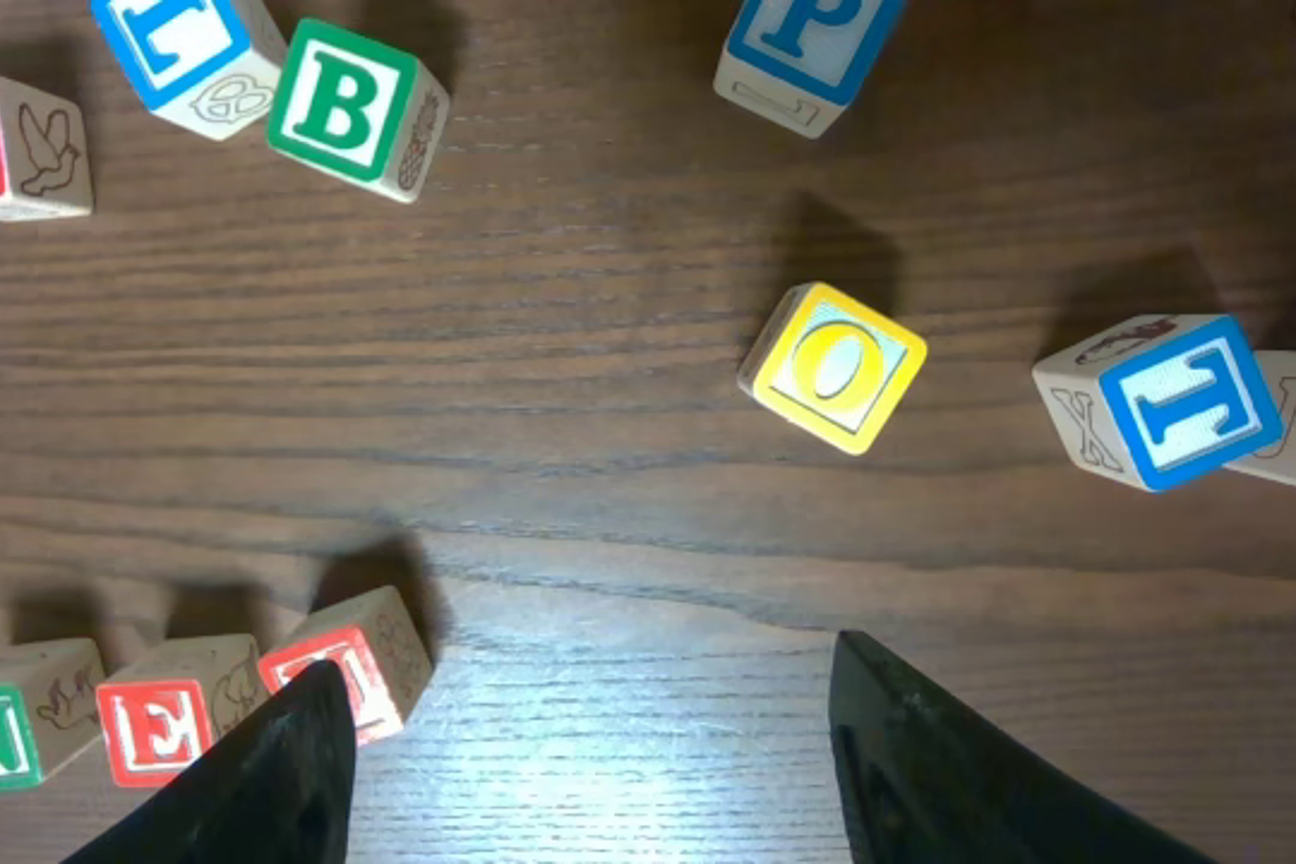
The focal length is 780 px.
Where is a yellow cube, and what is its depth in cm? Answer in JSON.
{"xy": [834, 361], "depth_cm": 17.4}
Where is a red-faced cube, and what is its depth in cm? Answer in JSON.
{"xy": [174, 704], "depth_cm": 20.1}
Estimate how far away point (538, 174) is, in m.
0.204
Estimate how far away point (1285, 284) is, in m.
0.190
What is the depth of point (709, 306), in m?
0.204
